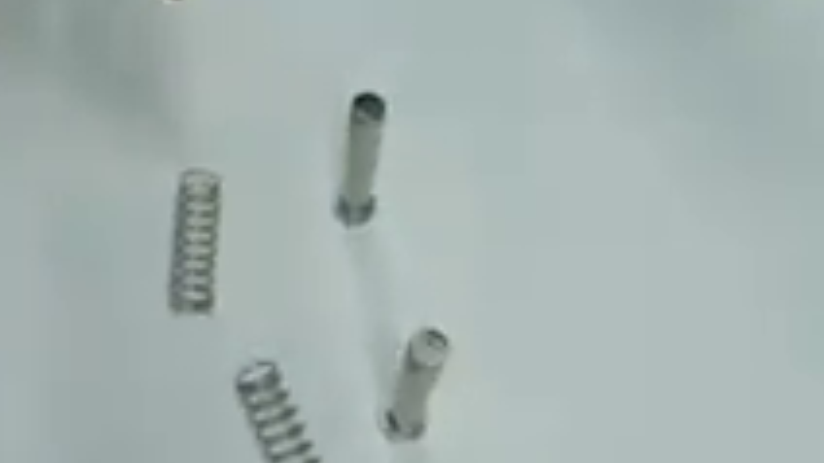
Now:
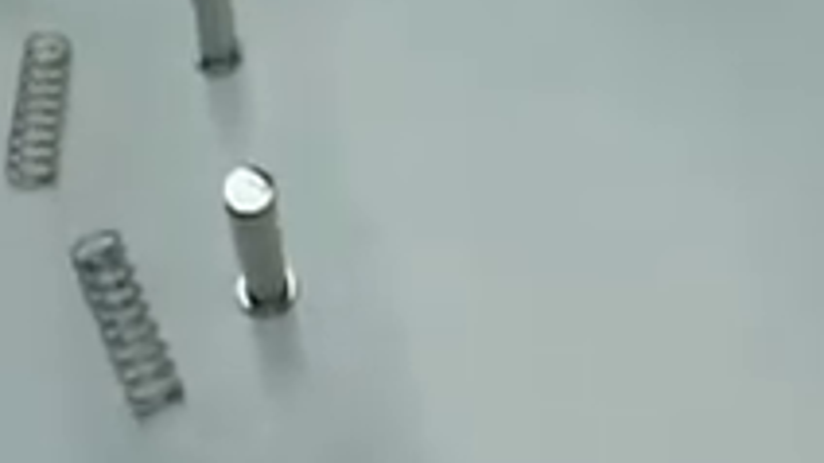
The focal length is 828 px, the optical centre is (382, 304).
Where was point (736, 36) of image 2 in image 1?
[781, 199]
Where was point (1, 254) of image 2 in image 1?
[160, 367]
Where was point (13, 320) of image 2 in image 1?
[174, 428]
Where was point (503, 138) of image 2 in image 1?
[593, 289]
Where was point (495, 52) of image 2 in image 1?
[586, 212]
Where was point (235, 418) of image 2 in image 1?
out of view
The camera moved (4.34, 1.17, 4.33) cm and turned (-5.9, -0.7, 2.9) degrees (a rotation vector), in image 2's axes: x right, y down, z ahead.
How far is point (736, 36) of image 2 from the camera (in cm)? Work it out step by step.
Same point in image 1: (781, 199)
Lens distortion: too large to triangulate
Depth by eye: about 28.1 cm
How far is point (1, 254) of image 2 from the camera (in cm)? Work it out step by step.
Same point in image 1: (160, 367)
Lens distortion: too large to triangulate
Depth by eye: about 22.9 cm
